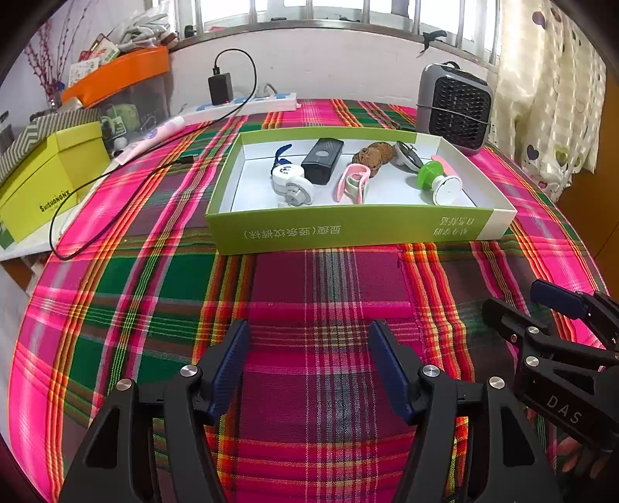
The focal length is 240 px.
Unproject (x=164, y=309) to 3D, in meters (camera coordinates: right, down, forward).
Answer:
(-0.094, 0.030, 0.131)

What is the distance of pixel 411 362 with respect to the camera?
7.8 centimetres

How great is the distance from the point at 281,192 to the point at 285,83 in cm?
49.6

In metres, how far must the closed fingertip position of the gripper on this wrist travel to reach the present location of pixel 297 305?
0.013

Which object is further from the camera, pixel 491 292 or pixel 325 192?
pixel 325 192

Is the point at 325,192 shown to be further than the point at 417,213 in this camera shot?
Yes

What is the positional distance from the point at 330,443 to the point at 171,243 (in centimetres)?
17.5

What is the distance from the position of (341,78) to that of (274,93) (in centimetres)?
18.2

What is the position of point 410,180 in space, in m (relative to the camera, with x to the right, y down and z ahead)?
(0.103, -0.084, 0.219)

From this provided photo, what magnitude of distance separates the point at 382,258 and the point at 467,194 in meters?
0.149

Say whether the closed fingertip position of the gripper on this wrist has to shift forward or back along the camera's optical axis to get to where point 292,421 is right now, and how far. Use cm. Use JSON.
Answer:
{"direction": "back", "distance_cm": 3.6}

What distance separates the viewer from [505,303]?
0.348 feet

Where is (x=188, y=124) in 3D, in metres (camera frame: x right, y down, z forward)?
(-0.244, -0.281, 0.377)

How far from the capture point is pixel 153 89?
366 millimetres

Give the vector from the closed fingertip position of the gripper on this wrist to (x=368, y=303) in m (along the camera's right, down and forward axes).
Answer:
(0.035, -0.011, 0.004)

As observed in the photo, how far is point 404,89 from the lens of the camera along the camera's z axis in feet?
1.567

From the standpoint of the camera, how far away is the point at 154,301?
13.5 cm

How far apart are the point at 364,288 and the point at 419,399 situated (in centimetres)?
8.4

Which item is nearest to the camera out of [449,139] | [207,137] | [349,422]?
[349,422]

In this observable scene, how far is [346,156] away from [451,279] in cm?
17.3

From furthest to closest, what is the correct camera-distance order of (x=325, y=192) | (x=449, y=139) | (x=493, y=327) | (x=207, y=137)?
(x=207, y=137), (x=449, y=139), (x=325, y=192), (x=493, y=327)

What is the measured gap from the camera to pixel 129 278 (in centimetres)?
14.6

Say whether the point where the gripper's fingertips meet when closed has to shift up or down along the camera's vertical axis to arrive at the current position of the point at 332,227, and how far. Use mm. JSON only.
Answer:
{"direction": "up", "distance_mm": 56}

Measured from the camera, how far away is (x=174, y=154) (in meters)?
0.279

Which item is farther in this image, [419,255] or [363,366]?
[419,255]

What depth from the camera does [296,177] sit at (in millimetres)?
178

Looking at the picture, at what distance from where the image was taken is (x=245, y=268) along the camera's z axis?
151 mm
